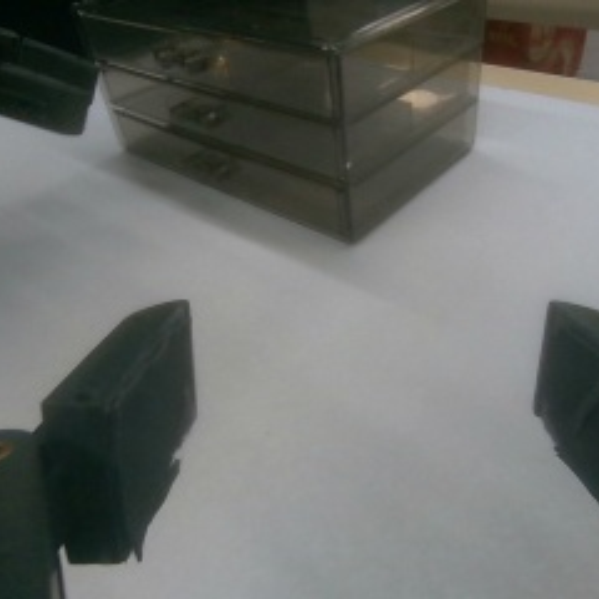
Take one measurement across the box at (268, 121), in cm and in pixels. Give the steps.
Actual size ~ 25.8 cm
Endpoints: (116, 121), (475, 121)
Size in the image = 475 - 116 = 359 px
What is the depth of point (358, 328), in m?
0.26
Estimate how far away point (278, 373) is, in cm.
24.2
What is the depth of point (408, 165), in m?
0.31
